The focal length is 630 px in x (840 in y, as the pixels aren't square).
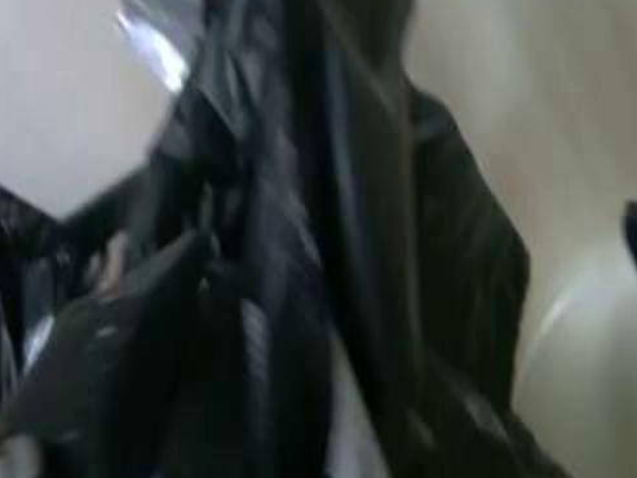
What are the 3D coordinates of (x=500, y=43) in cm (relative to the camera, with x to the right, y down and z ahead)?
(9.0, -7.3, 30.4)

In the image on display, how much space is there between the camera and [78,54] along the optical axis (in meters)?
0.619

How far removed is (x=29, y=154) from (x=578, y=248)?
61.6 centimetres

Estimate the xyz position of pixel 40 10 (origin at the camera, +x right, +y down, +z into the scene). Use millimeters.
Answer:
(-248, -154, 576)

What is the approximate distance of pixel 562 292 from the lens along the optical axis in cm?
36.9

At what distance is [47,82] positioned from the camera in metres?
0.648

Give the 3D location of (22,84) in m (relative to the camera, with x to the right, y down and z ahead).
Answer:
(-0.296, -0.117, 0.651)

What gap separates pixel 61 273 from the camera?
762 millimetres

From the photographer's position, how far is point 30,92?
2.157 ft

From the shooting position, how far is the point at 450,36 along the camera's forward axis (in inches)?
12.31

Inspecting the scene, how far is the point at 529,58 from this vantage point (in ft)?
0.991

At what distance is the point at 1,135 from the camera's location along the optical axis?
0.708 meters

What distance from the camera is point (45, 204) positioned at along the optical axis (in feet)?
2.624
